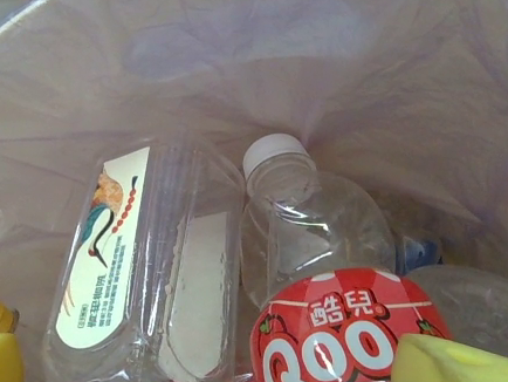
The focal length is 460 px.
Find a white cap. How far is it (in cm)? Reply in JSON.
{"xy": [272, 145], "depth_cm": 20.5}
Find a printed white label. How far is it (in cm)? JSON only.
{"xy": [93, 307], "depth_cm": 15.5}
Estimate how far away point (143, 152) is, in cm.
18.1
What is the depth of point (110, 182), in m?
0.185
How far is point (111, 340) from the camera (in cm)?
14.9
